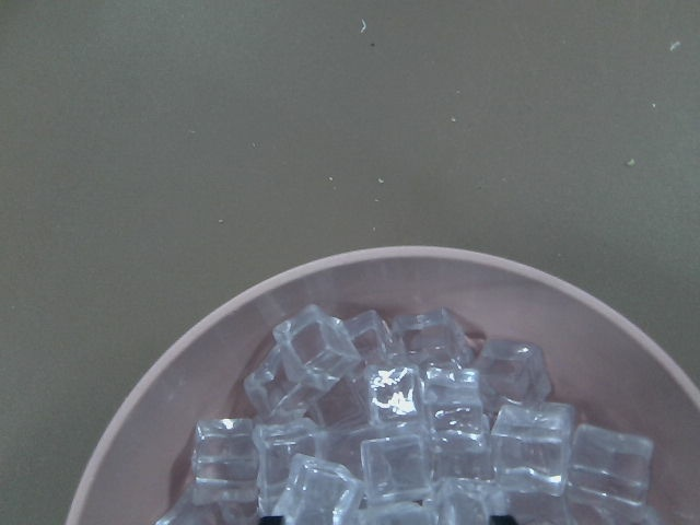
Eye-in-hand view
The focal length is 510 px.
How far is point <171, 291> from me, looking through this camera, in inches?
9.7

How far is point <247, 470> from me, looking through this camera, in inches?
7.0

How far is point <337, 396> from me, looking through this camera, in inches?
7.3

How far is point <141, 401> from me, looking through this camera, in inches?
5.7

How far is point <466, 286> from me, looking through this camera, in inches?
6.7

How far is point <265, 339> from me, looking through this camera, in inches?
7.2

